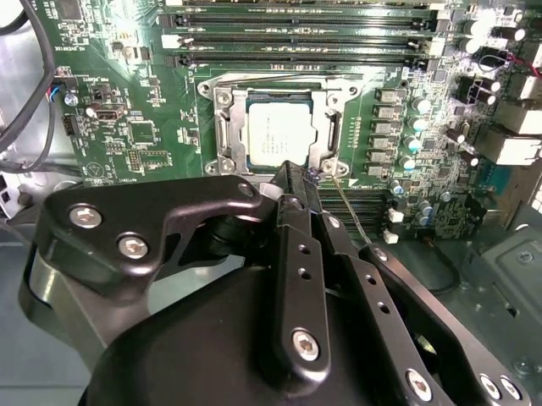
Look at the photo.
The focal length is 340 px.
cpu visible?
Yes.
